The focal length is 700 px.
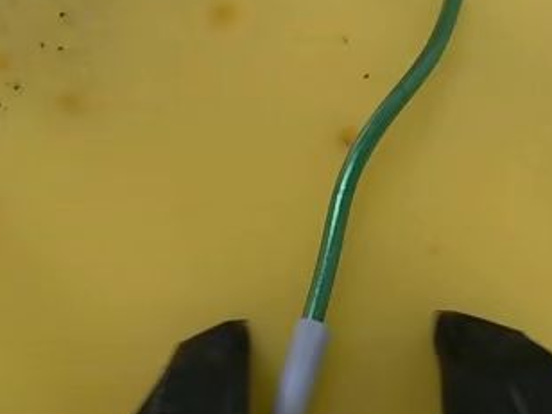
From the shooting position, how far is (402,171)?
109mm

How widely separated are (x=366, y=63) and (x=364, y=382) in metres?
0.052

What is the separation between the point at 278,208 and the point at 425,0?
0.153ft

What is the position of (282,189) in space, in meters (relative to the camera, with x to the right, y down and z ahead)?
(0.001, -0.002, 0.108)

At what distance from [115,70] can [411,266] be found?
57mm

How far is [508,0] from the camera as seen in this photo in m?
0.124

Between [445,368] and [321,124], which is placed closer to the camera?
[445,368]

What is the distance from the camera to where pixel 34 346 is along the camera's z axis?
0.098 m

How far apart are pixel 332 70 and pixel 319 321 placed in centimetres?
4.3

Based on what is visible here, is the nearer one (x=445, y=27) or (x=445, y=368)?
(x=445, y=368)

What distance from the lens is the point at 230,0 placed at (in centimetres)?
12.4

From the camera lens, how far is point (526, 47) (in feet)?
0.392

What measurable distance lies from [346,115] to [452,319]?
0.121 feet

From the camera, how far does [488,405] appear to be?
0.075 m

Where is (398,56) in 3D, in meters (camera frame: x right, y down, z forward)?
(0.020, -0.024, 0.118)

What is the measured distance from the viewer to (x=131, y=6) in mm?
124

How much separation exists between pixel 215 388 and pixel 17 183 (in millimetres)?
51

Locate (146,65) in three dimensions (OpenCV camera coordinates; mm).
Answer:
(-21, -23, 118)

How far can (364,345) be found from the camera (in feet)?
0.320

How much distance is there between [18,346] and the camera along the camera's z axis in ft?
0.320
